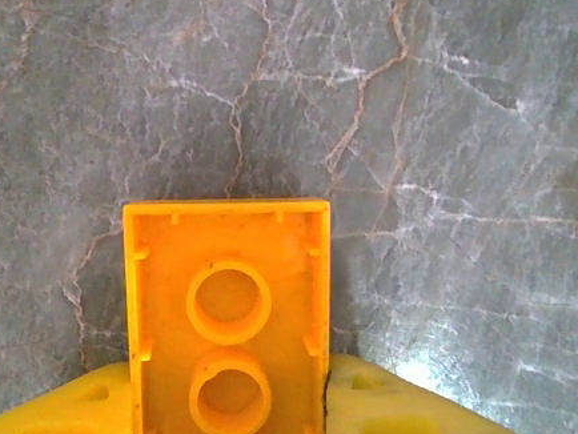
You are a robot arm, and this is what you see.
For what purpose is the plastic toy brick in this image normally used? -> It is normally used for building models by connecting it to other bricks.
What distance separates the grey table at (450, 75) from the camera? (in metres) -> 0.096m
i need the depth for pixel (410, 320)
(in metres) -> 0.100m
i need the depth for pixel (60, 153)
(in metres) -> 0.088m
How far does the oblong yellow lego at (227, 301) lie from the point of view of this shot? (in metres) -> 0.081m
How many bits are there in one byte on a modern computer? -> Eight bits.
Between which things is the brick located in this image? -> The brick is between the two yellow fingers of the gripper.
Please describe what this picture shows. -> The picture shows the hollow underside of a yellow-orange toy brick between two yellow gripper fingers, against a grey surface with pale and reddish veins.
